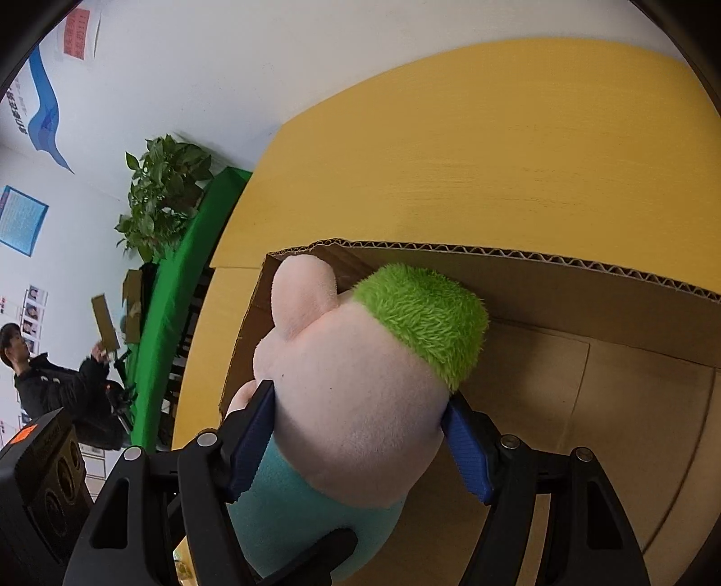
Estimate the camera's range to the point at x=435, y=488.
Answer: 128 millimeters
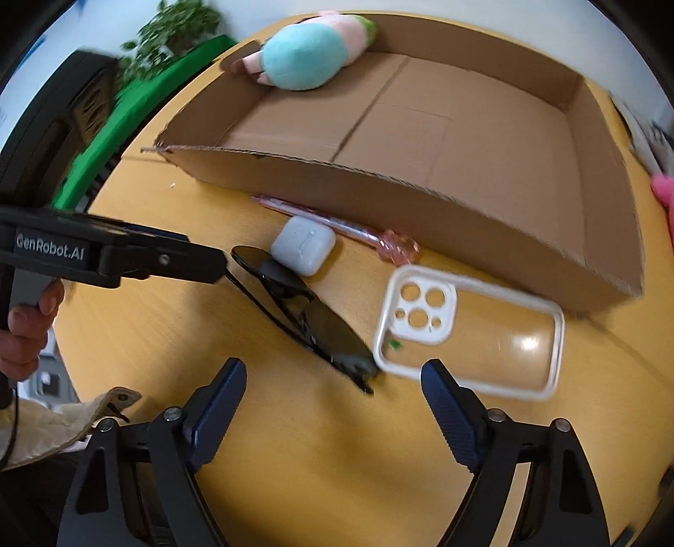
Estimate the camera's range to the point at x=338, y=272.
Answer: 188 millimeters
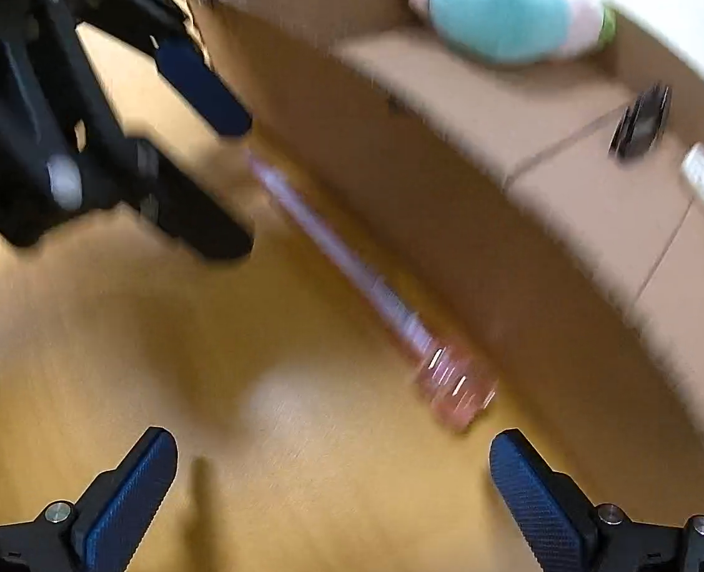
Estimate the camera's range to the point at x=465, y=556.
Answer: 100 millimeters
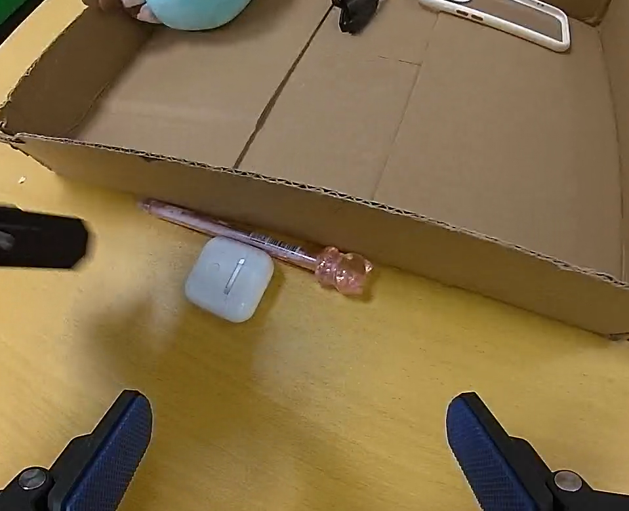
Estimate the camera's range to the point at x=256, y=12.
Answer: 317 millimeters
